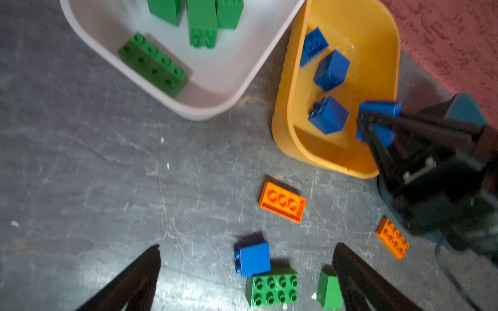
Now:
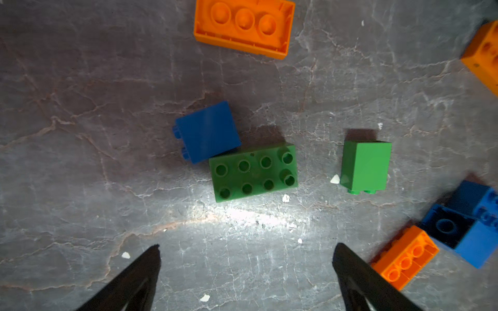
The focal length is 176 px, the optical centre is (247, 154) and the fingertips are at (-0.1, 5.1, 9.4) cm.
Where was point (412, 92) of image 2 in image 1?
[354, 246]
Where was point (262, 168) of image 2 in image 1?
[281, 288]
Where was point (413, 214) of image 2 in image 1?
out of view
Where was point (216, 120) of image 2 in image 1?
[261, 253]
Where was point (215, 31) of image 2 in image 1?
[269, 204]
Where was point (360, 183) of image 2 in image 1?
[328, 302]
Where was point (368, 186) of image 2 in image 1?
[333, 305]
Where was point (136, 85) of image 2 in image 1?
[219, 221]
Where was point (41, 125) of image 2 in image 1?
[156, 236]
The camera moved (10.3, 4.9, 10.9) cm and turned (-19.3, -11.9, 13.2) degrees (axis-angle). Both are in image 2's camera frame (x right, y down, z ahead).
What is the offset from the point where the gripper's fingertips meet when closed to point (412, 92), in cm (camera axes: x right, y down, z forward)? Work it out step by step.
In image 1: (354, 246)
Lens distortion: small, but non-square pixels can throw off triangulation
Depth ≈ 15.5 cm
Right of the camera ≈ 14.7 cm
Down from the camera ≈ -5.1 cm
Offset = (right, down, depth) - fingertips = (14.7, -5.1, 15.5) - (-0.1, 5.1, 9.4) = (14.8, -10.2, 6.1) cm
If I closed now, would that point be between the fingertips? no
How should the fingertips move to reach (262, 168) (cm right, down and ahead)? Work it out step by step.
In image 1: (281, 288)
Lens distortion: small
With the camera's turn undone = (281, 288) rotated by (19.3, 11.9, -13.2) degrees = (333, 204)
Disparity in x = 333 - 262 = 71 px
Pixels from centre = 333 - 247 = 86 px
Depth = (focal length · move right - pixels from centre · move ahead) / disparity = (176 · 10.3 - 86 · 10.9) / 71 = (1812.8 - 937.4) / 71 = 875.4 / 71 = 12.3 cm
Right of the camera = (x - centre x) · depth / focal length = (262 - 247) · 12.3 / 176 = 1.0 cm
Down from the camera = (y - centre y) · depth / focal length = (168 - 154) · 12.3 / 176 = 1.0 cm
Offset = (right, down, depth) - fingertips = (1.0, 1.0, 12.3) - (-0.1, 5.1, 9.4) = (1.1, -4.1, 2.9) cm
If I closed now, would that point be between the fingertips? no
